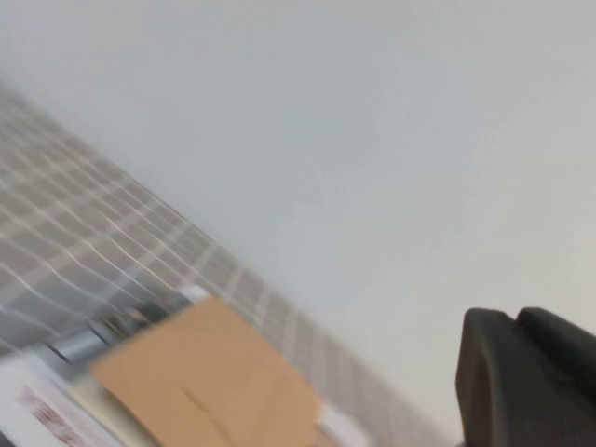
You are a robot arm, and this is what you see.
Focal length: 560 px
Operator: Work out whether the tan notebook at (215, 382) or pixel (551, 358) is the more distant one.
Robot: tan notebook at (215, 382)
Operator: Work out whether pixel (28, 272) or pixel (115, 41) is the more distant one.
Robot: pixel (115, 41)
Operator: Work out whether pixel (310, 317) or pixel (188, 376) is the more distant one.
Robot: pixel (310, 317)
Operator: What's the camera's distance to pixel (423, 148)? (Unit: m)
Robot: 0.702
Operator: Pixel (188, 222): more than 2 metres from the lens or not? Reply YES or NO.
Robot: NO
